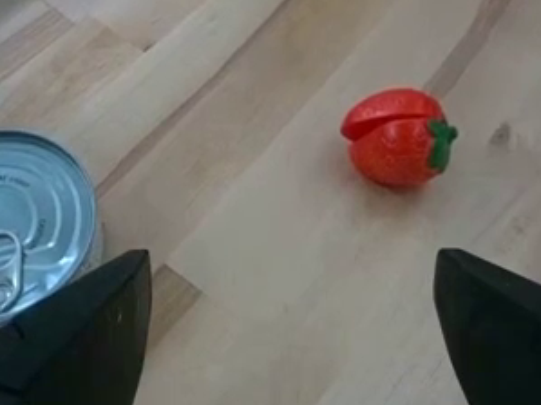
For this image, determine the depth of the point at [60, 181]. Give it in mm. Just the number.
238
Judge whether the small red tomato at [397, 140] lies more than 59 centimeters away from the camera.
No.
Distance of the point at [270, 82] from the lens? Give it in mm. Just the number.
312
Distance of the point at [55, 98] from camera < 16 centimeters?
No.
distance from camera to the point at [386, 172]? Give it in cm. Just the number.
26.9
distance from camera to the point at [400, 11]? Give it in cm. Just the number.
34.6
